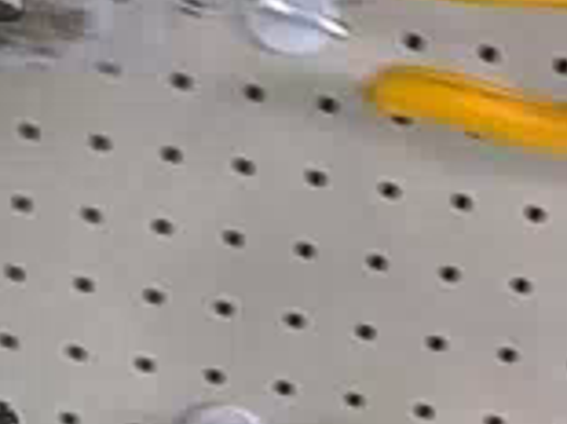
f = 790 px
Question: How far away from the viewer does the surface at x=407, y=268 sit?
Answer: Close to 31.4 centimetres.

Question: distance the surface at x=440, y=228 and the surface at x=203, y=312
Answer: The distance is about 10.2 centimetres.

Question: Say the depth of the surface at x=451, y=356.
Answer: It's 31.6 centimetres away.

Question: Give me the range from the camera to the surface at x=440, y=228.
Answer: 31.0 centimetres from the camera.

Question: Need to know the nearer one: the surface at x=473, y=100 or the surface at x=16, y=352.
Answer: That's the surface at x=473, y=100.

